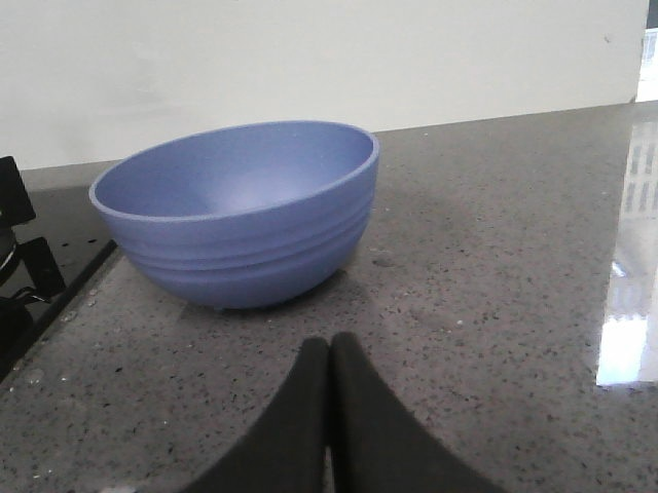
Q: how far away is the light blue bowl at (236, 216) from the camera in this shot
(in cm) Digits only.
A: 19.9
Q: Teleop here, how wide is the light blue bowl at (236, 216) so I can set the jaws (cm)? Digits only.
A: 12.0
